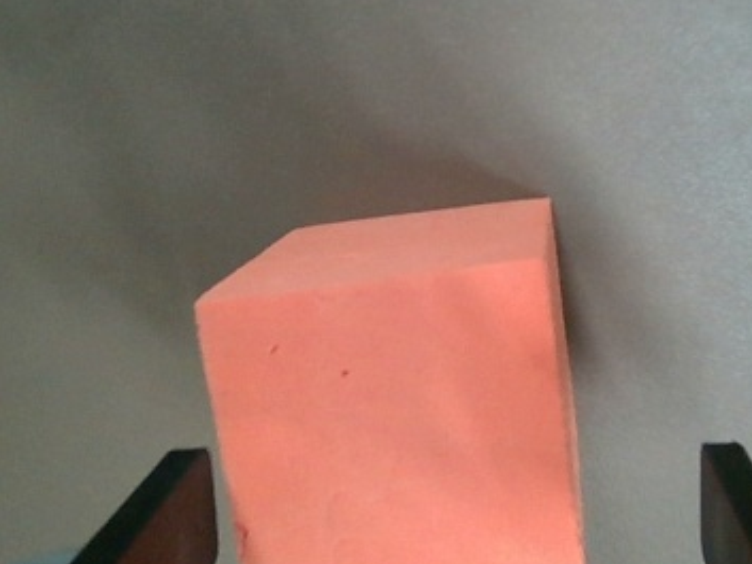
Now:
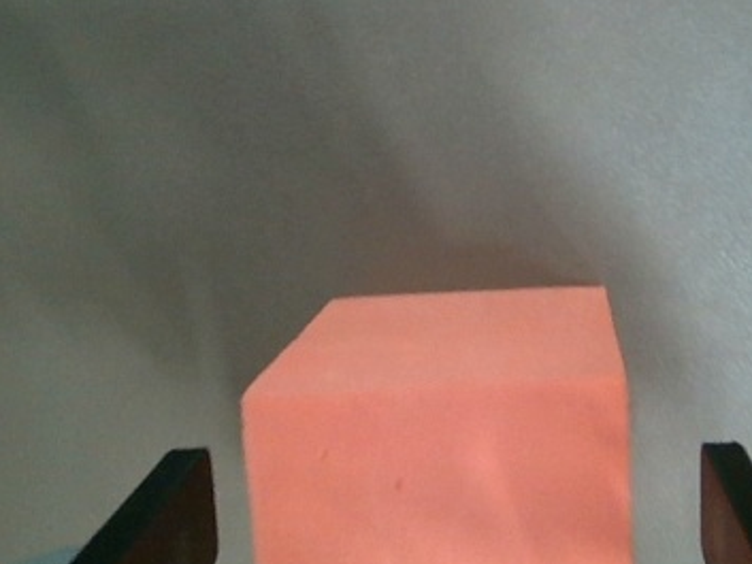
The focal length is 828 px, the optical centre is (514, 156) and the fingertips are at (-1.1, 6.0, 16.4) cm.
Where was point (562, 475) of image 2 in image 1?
[496, 362]
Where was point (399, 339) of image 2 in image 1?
[350, 253]
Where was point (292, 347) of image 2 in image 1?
[249, 264]
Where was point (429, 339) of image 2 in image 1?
[377, 251]
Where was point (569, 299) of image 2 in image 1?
[513, 208]
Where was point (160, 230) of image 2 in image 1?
[141, 186]
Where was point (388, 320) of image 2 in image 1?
[345, 240]
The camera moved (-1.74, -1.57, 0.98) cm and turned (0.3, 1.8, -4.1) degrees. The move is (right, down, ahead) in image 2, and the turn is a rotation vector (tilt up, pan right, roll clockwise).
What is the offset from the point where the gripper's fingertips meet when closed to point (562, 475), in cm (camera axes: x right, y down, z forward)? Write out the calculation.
Match in image 1: (496, 362)
Lens distortion: small
Without the rotation = (496, 362) rotated by (-0.3, -1.8, 4.1) degrees = (455, 364)
Shift in y = 364 - 475 = -111 px
Pixels from centre = 364 - 156 = 208 px
Depth = (focal length × move down - pixels from centre × move ahead) / shift = (828 × (-1.57) - 208 × 0.98) / (-111) = (-1299.96 - 203.84) / (-111) = -1503.8 / (-111) = 13.5 cm
Right of the camera = (x - centre x) × depth / focal length = (562 - 514) × 13.5 / 828 = 0.8 cm
Down from the camera = (y - centre y) × depth / focal length = (475 - 156) × 13.5 / 828 = 5.2 cm
Offset = (right, down, depth) - fingertips = (0.8, 5.2, 13.5) - (-1.1, 6.0, 16.4) = (1.9, -0.8, -2.9) cm
Between the fingers? maybe
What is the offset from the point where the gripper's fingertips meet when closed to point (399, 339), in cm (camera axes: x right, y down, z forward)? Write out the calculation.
Match in image 1: (350, 253)
Lens distortion: small
Without the rotation = (350, 253) rotated by (-0.3, -1.8, 4.1) degrees = (316, 245)
Shift in y = 245 - 339 = -94 px
Pixels from centre = 245 - 156 = 89 px
Depth = (focal length × move down - pixels from centre × move ahead) / shift = (828 × (-1.57) - 89 × 0.98) / (-94) = (-1299.96 - 87.22) / (-94) = -1387.18 / (-94) = 14.8 cm
Right of the camera = (x - centre x) × depth / focal length = (399 - 514) × 14.8 / 828 = -2.1 cm
Down from the camera = (y - centre y) × depth / focal length = (339 - 156) × 14.8 / 828 = 3.3 cm
Offset = (right, down, depth) - fingertips = (-2.1, 3.3, 14.8) - (-1.1, 6.0, 16.4) = (-1.0, -2.7, -1.6) cm
Between the fingers? no
